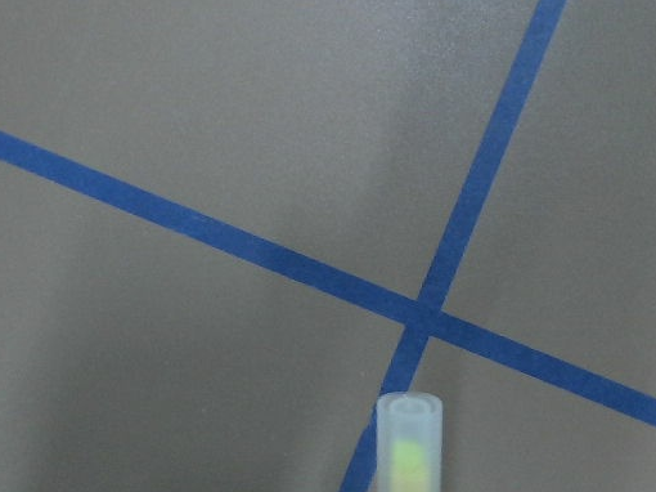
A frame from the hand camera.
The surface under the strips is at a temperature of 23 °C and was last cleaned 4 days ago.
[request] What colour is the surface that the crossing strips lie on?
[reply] Grey
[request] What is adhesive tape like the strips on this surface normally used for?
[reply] It is normally used for sticking things together or marking out lines and areas.
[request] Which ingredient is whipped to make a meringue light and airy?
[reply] Egg whites
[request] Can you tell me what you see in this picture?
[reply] I see a plain grey surface with two blue strips crossing on it, and a pale translucent cylinder with a yellow-green patch at the bottom edge.
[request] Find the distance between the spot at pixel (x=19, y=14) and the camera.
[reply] 0.227 m
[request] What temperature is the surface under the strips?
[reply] The surface is at 23 °C.
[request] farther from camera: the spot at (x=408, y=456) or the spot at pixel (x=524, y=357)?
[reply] the spot at pixel (x=524, y=357)
